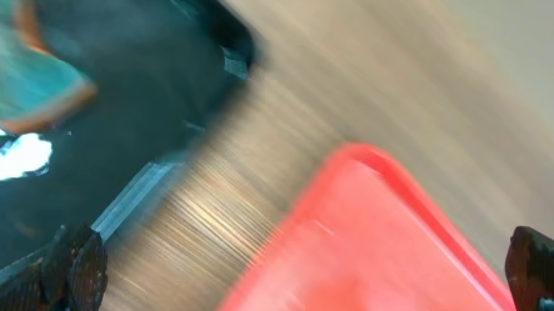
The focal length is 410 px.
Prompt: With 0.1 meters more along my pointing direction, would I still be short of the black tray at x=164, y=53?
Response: Yes.

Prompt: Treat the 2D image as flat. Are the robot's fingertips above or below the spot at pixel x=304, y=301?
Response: Above.

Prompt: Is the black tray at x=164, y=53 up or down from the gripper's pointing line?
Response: Down.

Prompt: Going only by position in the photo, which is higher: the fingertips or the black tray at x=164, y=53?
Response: The black tray at x=164, y=53.

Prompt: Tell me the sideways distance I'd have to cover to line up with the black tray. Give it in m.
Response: Left by 0.106 meters.

